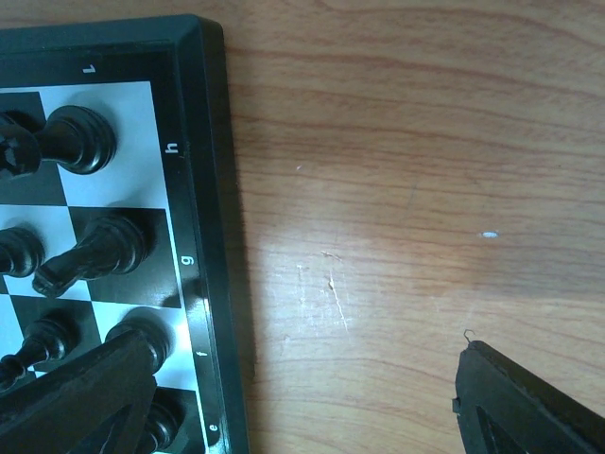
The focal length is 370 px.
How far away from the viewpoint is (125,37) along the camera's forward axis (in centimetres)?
8.9

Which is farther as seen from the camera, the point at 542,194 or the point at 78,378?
the point at 542,194

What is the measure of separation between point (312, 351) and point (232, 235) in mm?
52

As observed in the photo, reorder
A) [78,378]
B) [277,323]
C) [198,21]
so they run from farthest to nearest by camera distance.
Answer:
[277,323] → [198,21] → [78,378]

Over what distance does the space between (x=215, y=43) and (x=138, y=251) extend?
0.059 m

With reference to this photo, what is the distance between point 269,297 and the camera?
0.412 ft

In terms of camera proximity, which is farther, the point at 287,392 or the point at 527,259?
the point at 287,392

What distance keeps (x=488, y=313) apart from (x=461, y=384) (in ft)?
0.107

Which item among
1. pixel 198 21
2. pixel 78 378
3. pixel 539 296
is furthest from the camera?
pixel 539 296

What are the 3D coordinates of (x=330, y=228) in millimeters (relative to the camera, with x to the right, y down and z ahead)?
(8, 1, 113)

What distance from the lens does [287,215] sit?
114 mm

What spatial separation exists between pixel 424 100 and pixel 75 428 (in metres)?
0.105

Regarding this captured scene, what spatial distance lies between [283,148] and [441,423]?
11.0cm

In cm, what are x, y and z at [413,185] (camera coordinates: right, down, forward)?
(3.1, -1.1, 10.4)

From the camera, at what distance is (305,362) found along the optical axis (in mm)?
132

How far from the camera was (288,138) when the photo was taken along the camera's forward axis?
106 millimetres

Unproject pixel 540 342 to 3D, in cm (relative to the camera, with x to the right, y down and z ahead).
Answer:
(7.3, 3.6, 11.3)

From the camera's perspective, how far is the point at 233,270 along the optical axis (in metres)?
0.112

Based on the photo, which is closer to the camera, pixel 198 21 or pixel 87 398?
pixel 87 398

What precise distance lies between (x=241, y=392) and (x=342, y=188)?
0.076m

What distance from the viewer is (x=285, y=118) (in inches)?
4.11

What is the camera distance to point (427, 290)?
0.375 ft

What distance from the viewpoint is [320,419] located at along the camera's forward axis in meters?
0.140
